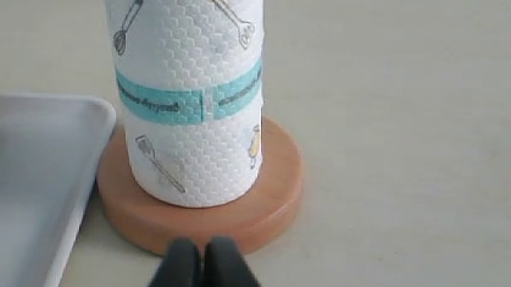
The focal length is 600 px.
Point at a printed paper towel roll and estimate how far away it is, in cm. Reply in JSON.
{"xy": [185, 23], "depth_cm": 25.2}
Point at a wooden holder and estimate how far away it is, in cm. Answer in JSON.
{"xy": [199, 214], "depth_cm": 33.5}
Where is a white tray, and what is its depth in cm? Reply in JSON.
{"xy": [15, 246], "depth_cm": 34.5}
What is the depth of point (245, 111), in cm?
29.7
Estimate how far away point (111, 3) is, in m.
0.262
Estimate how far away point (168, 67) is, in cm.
26.7
